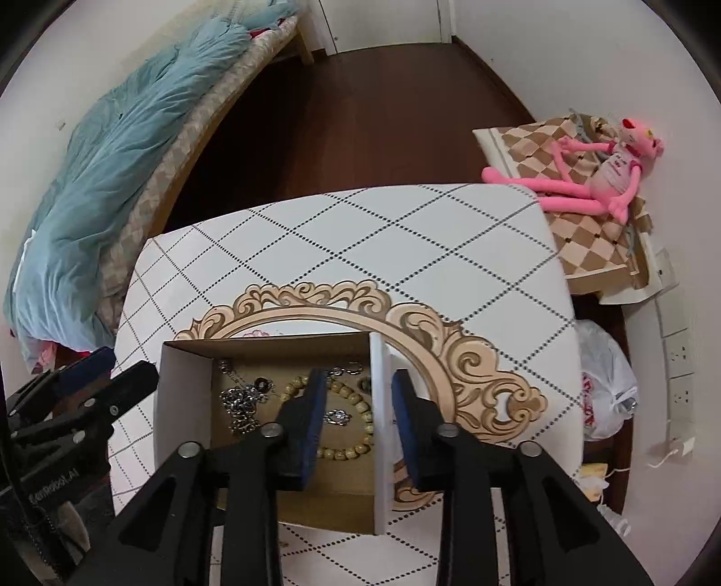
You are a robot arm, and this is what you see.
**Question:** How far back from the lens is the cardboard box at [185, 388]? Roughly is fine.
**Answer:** Approximately 8 in

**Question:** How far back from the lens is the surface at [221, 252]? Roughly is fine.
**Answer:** Approximately 12 in

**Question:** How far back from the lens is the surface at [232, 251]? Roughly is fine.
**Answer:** Approximately 12 in

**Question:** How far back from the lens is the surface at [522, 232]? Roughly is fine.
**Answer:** Approximately 9 in

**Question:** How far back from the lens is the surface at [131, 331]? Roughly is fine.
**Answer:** Approximately 12 in

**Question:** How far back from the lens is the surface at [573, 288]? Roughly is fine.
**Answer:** Approximately 17 in

